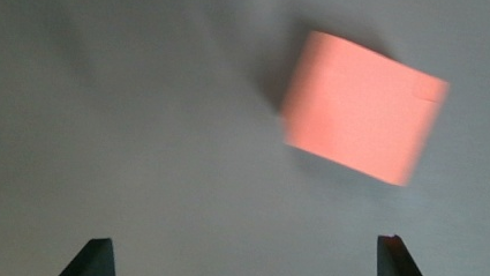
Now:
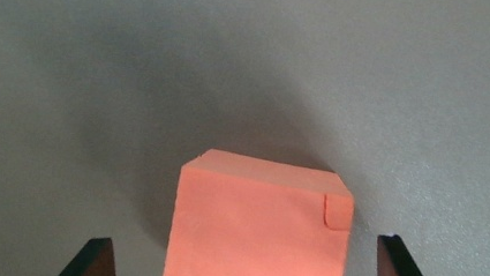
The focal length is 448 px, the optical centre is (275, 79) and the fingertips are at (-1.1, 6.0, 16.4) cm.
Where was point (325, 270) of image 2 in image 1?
[411, 122]
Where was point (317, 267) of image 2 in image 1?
[405, 118]
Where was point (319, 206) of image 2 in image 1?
[411, 84]
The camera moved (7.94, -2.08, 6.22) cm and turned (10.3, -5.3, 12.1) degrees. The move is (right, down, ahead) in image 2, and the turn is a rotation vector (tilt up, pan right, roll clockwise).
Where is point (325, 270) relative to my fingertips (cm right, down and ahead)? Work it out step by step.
Same point in image 1: (411, 122)
Lens distortion: small
With the camera's turn undone = (411, 122) rotated by (-10.3, 5.3, -12.1) degrees = (477, 172)
Parallax in x = 477 − 325 = 152 px
Pixels from centre = 477 − 275 = 202 px
Depth = (focal length × move right − pixels from centre × move ahead) ÷ parallax = (448 × 7.94 − 202 × 6.22) ÷ 152 = (3557.12 − 1256.44) ÷ 152 = 2300.68 ÷ 152 = 15.1 cm
Right of the camera = (x − centre x) × depth ÷ focal length = (325 − 275) × 15.1 ÷ 448 = 1.7 cm
Down from the camera = (y − centre y) × depth ÷ focal length = (270 − 79) × 15.1 ÷ 448 = 6.4 cm
From the fingertips = (right, down, depth) − fingertips = (1.7, 6.4, 15.1) − (-1.1, 6.0, 16.4) = (2.8, 0.4, -1.3) cm
Between the fingers? maybe
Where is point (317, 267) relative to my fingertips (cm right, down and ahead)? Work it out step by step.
Same point in image 1: (405, 118)
Lens distortion: small
With the camera's turn undone = (405, 118) rotated by (-10.3, 5.3, -12.1) degrees = (470, 169)
Parallax in x = 470 − 317 = 153 px
Pixels from centre = 470 − 275 = 195 px
Depth = (focal length × move right − pixels from centre × move ahead) ÷ parallax = (448 × 7.94 − 195 × 6.22) ÷ 153 = (3557.12 − 1212.9) ÷ 153 = 2344.22 ÷ 153 = 15.3 cm
Right of the camera = (x − centre x) × depth ÷ focal length = (317 − 275) × 15.3 ÷ 448 = 1.4 cm
Down from the camera = (y − centre y) × depth ÷ focal length = (267 − 79) × 15.3 ÷ 448 = 6.4 cm
From the fingertips = (right, down, depth) − fingertips = (1.4, 6.4, 15.3) − (-1.1, 6.0, 16.4) = (2.5, 0.4, -1.1) cm
Between the fingers? maybe
